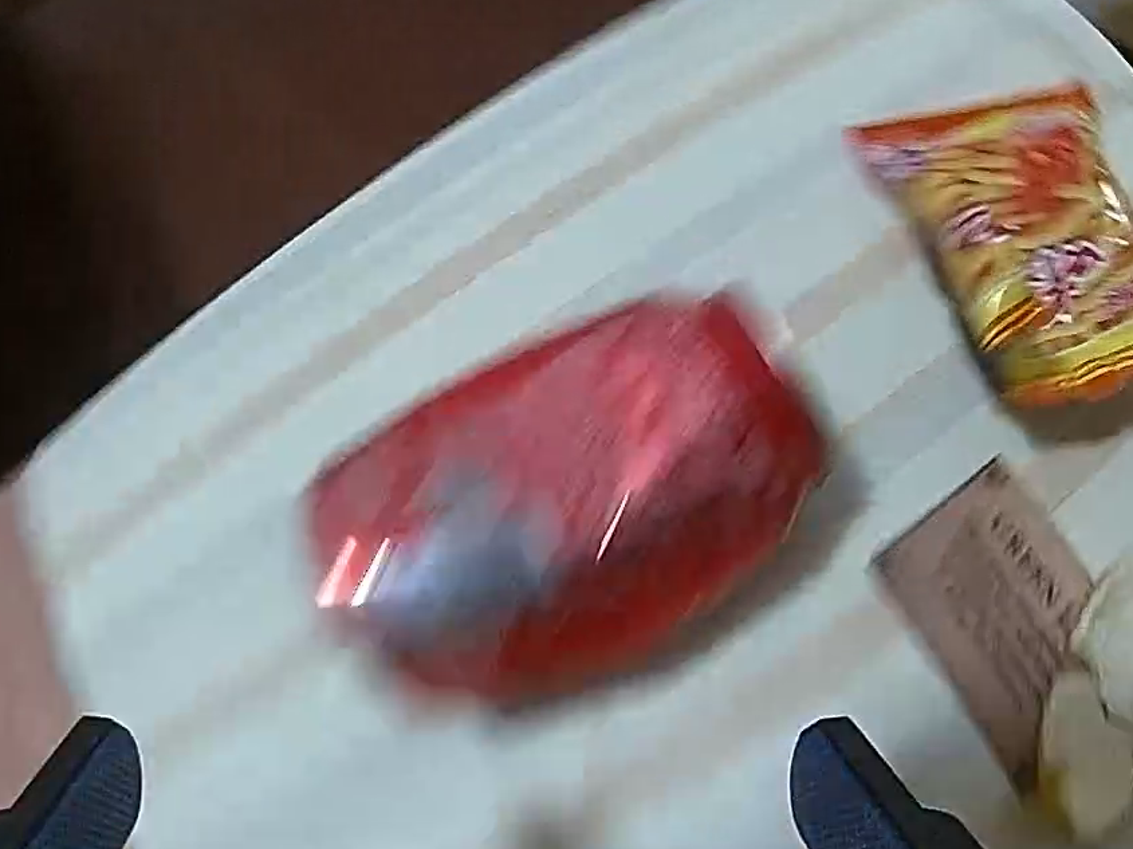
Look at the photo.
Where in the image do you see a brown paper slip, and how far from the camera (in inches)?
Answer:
983,606, 7.0 inches
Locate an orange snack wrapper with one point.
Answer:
1039,235
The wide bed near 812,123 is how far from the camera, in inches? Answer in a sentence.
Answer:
I don't see any wide bed in this image.
